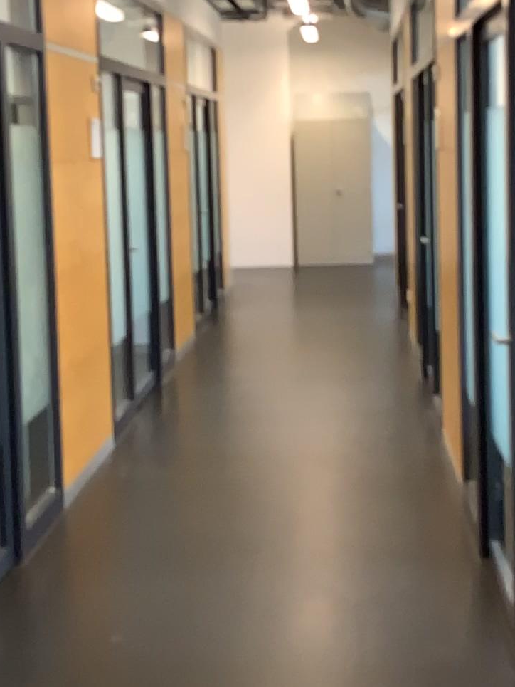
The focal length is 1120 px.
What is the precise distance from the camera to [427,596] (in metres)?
4.07

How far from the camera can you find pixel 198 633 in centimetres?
384

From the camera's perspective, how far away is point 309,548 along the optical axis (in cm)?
455

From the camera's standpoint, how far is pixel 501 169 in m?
3.89

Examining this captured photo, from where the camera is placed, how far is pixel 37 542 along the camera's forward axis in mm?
4685

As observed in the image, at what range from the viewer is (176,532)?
478 centimetres

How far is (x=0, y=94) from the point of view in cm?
422
